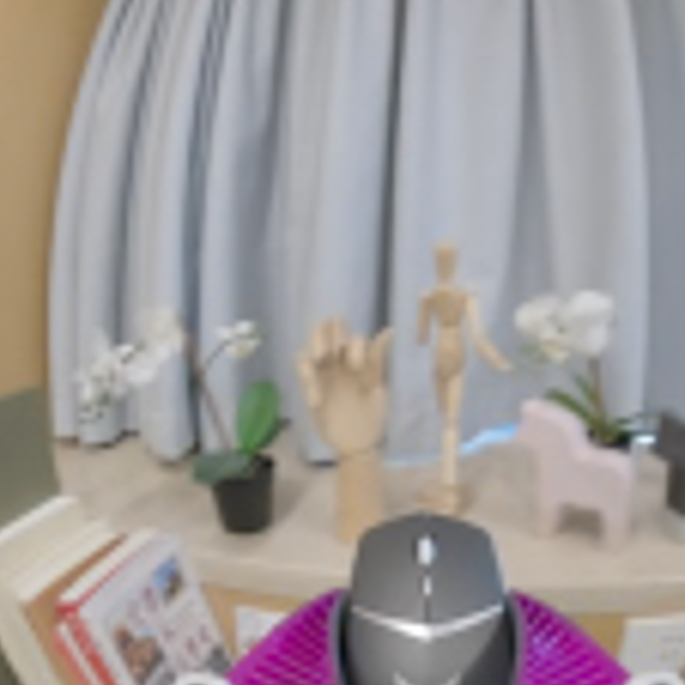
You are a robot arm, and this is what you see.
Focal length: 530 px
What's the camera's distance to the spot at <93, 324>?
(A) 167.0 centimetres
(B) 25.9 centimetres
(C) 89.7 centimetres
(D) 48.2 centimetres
(C) 89.7 centimetres
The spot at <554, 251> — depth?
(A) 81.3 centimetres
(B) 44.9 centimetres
(A) 81.3 centimetres
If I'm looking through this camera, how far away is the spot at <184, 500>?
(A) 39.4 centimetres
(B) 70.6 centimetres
(B) 70.6 centimetres
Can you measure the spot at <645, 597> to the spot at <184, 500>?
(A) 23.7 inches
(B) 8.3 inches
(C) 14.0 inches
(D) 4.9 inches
(A) 23.7 inches
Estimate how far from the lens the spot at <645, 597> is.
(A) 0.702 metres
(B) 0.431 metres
(B) 0.431 metres
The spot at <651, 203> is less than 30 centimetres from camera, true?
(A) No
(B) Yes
(A) No
